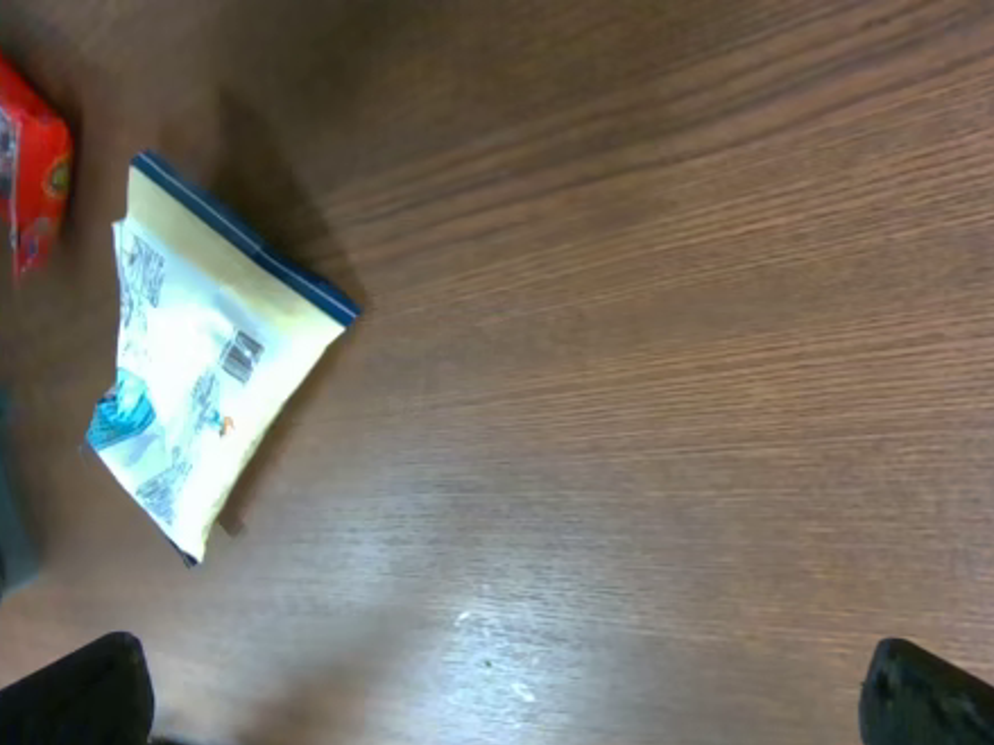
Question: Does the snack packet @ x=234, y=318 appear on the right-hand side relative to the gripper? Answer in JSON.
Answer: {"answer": false}

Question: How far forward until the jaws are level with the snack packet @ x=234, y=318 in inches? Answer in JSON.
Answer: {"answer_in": 10.9}

